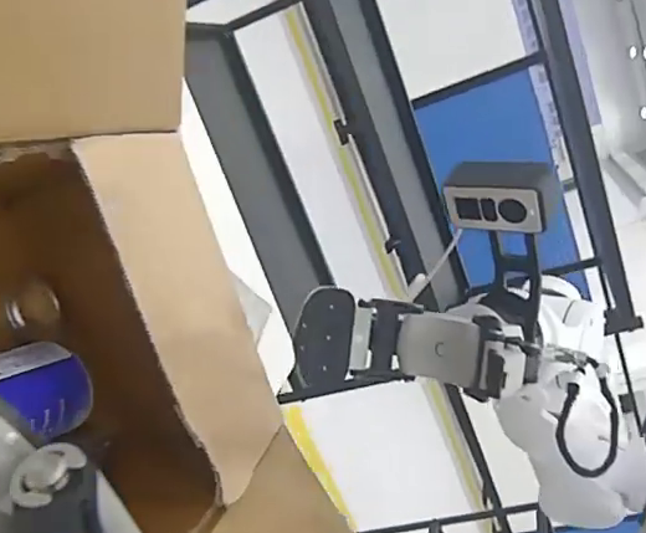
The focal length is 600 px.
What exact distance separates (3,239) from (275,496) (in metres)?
0.236

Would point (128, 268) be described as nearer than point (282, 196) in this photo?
Yes

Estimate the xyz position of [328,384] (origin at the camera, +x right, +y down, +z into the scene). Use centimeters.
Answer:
(0.3, 7.0, 35.1)

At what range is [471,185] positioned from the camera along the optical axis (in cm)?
35.3

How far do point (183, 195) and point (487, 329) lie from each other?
0.219 meters

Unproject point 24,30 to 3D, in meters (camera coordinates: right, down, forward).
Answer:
(-0.134, -0.106, 0.285)

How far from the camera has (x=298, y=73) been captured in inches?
120.79

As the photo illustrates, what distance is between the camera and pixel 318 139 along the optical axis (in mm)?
3076

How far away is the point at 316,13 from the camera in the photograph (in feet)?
3.210

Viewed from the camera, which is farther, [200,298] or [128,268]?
[200,298]

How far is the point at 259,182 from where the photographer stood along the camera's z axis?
140.5 cm

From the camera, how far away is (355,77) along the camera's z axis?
100.4cm

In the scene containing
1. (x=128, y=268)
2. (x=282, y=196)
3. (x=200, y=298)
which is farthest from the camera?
(x=282, y=196)

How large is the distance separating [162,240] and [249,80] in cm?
116.5

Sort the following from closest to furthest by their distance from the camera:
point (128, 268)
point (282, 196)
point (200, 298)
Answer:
point (128, 268) → point (200, 298) → point (282, 196)

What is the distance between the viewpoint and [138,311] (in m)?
0.342

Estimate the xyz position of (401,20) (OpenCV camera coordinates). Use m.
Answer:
(0.392, -1.222, 2.994)

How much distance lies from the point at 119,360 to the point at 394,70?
105.9cm

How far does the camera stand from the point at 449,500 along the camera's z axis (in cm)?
308.2

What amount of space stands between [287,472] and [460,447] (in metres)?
3.310

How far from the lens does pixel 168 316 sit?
0.361 metres

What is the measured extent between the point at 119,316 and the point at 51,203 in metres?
0.071
